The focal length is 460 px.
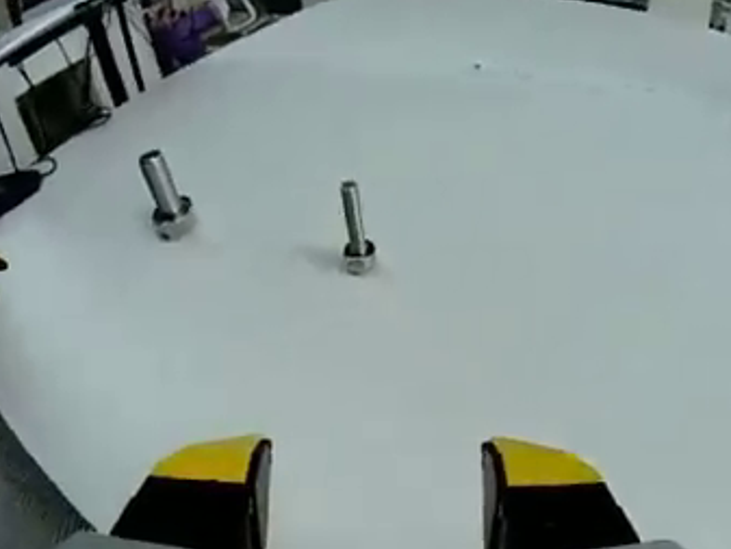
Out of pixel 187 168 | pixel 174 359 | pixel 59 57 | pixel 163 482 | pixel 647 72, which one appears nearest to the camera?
pixel 163 482

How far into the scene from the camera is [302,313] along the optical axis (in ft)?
0.873

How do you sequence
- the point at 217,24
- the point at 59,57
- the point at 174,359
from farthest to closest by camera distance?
the point at 217,24 → the point at 59,57 → the point at 174,359

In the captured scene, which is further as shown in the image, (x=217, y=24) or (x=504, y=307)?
(x=217, y=24)

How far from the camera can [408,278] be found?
27.7cm

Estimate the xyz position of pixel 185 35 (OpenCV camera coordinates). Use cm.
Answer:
(-92.7, -121.7, 199.9)

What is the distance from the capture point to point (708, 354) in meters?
0.204

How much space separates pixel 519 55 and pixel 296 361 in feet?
1.721

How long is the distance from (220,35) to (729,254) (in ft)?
8.165

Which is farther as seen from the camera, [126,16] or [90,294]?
[126,16]

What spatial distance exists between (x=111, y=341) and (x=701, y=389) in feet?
1.146

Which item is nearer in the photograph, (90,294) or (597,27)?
(90,294)

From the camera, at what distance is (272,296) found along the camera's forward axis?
10.98 inches

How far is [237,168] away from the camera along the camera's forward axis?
15.76 inches

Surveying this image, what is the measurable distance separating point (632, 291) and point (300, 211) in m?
0.238

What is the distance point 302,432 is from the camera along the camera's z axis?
21.1 cm

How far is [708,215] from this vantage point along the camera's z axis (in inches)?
11.14

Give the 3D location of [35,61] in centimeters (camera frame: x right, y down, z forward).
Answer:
(-162.3, -101.4, 163.9)

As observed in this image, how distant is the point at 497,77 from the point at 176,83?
0.481m

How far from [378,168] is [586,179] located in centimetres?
17.2

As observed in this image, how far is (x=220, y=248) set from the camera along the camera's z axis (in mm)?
319

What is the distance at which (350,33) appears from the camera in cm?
69.8

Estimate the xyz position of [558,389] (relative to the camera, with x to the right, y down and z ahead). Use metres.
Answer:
(0.096, 0.058, 0.210)
